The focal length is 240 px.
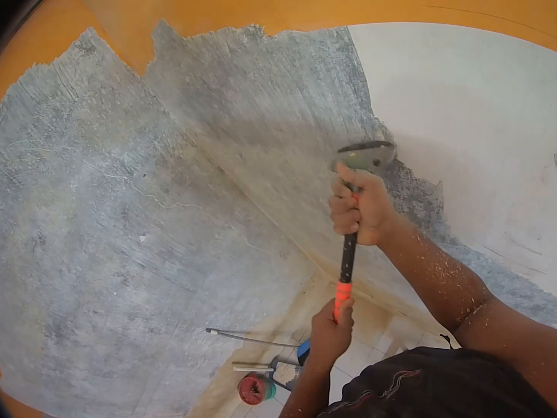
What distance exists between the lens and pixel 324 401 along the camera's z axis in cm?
31.6

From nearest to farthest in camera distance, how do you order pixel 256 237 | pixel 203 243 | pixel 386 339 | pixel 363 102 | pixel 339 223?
pixel 363 102, pixel 339 223, pixel 203 243, pixel 256 237, pixel 386 339

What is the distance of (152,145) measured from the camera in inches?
29.53

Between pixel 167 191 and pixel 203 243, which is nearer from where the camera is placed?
pixel 167 191

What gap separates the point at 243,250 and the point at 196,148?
596mm

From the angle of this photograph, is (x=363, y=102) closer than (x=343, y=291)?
Yes

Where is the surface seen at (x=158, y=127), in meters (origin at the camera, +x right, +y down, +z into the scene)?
(-0.446, -0.297, 0.738)

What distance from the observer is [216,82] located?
0.414 metres

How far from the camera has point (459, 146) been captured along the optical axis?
6.714 ft

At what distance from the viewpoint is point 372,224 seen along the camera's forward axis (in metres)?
0.296

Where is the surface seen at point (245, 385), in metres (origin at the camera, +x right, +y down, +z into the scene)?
(-0.355, 1.533, 1.631)

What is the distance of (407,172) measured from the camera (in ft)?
0.972

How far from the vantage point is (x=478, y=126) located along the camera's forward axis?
6.465ft

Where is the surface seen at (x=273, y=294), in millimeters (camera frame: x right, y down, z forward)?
(-46, 582, 1529)

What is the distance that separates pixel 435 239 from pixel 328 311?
248 mm

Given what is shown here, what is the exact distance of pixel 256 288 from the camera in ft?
4.602

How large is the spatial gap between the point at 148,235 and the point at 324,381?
831mm

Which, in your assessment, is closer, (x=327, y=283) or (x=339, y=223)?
(x=339, y=223)

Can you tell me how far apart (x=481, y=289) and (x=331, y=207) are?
0.260 metres

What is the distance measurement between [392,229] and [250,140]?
1.339 ft

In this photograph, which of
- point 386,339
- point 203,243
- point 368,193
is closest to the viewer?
point 368,193

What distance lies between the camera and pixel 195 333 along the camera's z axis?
3.834ft

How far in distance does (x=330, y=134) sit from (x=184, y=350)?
1.419m
